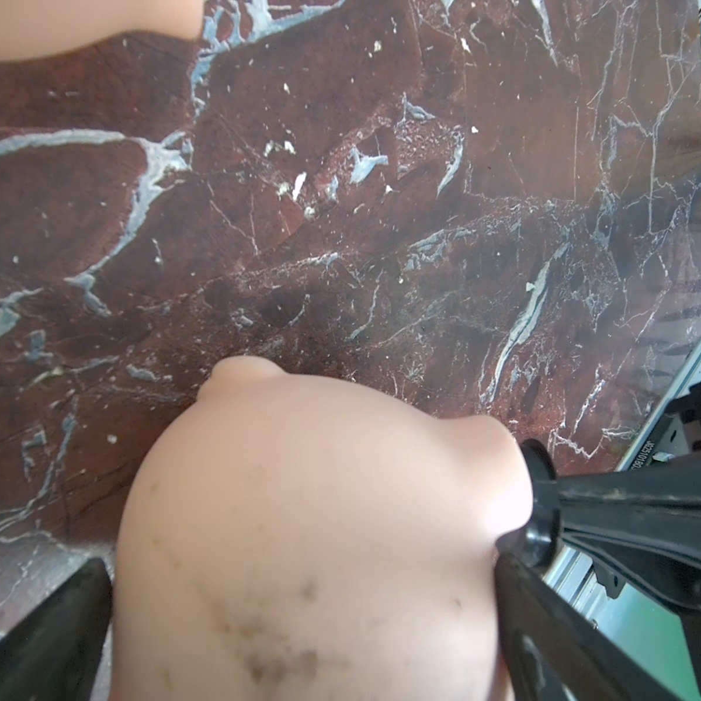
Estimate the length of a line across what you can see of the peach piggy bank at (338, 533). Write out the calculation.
Real span ≈ 8.3 cm
Endpoints: (121, 527), (496, 538)
Span in pixels = sqrt((496 - 121)^2 + (538 - 527)^2) = 375 px
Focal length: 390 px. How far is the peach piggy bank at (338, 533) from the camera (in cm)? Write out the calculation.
Depth = focal length * real span / span in pixels = 390 * 8.3 / 375 = 8.6 cm
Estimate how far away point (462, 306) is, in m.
0.227
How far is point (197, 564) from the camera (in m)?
0.076
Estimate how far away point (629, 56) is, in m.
0.310
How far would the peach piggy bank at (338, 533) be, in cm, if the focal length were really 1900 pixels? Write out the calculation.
Depth = focal length * real span / span in pixels = 1900 * 8.3 / 375 = 42.1 cm
